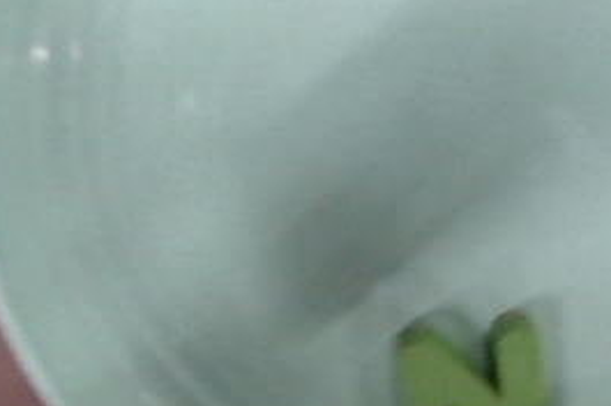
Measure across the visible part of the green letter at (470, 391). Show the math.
Actual span ≈ 2.9 cm
Opposite edges: (405, 399), (542, 383)
Span in the image = √((542 − 405)² + (399 − 383)²) = 138 px
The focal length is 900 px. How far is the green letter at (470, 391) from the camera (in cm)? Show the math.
Distance from the camera = focal length × actual span / span in the image = 900 × 2.9 / 138 = 18.9 cm
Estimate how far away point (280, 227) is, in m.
0.181
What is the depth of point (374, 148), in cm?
17.9
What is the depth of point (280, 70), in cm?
17.5
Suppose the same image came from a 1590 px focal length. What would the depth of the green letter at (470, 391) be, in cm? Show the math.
Distance from the camera = focal length × actual span / span in the image = 1590 × 2.9 / 138 = 33.4 cm
